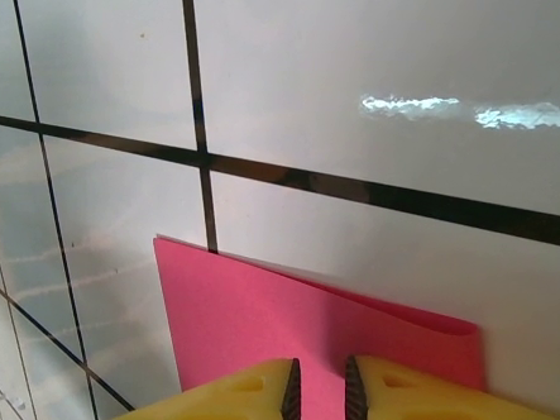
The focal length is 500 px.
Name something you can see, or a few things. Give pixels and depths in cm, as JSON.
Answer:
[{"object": "paper", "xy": [240, 308], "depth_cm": 11.7}]

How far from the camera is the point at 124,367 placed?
18.1 centimetres

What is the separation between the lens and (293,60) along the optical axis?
0.086 meters

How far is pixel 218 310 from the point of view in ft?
0.407

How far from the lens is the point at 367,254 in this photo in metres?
0.085

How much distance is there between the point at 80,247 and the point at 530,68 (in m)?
0.164

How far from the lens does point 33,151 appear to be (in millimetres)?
193

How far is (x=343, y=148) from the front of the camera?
8.3 centimetres

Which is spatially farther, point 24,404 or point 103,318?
point 24,404

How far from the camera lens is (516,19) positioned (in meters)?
0.058

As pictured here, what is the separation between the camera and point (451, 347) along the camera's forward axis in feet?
0.252

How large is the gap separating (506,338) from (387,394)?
19mm

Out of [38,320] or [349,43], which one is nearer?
[349,43]

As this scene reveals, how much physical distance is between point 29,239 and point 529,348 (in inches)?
8.39

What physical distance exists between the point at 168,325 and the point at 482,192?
0.106m

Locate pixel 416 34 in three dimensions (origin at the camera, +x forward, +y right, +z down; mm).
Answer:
(68, 19, -24)

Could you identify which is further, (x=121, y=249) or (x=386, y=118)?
(x=121, y=249)

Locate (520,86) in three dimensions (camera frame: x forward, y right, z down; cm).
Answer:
(5.9, 3.0, -1.5)
